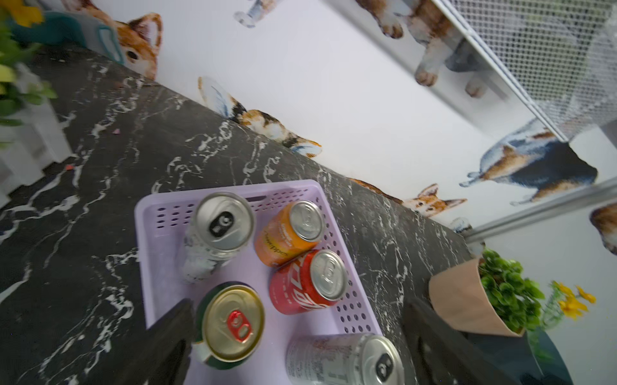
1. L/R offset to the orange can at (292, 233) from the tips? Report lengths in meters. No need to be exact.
left: 0.01
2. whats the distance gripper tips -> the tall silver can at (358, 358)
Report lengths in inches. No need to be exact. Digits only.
6
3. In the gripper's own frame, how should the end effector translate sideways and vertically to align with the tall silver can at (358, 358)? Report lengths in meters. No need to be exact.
right: 0.05; down: 0.14
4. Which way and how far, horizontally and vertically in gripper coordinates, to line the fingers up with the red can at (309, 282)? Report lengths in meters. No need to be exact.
right: 0.01; down: 0.11
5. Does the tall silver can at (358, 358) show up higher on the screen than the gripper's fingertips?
no
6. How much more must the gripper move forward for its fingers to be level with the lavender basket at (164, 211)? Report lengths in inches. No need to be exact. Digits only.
6
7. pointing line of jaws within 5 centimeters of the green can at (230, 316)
no
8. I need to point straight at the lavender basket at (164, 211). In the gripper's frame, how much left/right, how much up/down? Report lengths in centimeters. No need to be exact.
left: 16; down: 5
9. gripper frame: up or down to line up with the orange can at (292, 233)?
down
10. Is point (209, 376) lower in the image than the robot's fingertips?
yes
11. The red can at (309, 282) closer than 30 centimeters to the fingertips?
yes
